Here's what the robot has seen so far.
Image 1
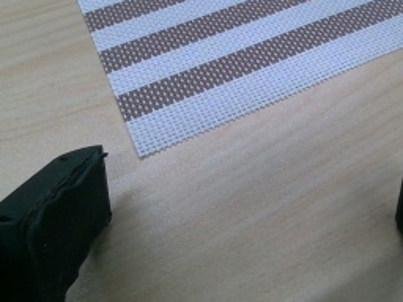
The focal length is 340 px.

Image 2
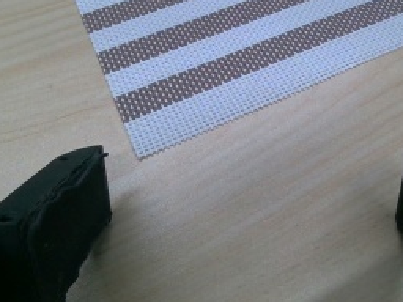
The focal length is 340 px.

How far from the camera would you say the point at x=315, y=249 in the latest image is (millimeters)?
98 mm, roughly.
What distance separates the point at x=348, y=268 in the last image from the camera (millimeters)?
95 mm, roughly.
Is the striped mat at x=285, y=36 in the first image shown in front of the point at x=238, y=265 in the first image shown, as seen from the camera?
No.
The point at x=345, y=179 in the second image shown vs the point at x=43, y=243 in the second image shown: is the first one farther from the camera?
Yes.
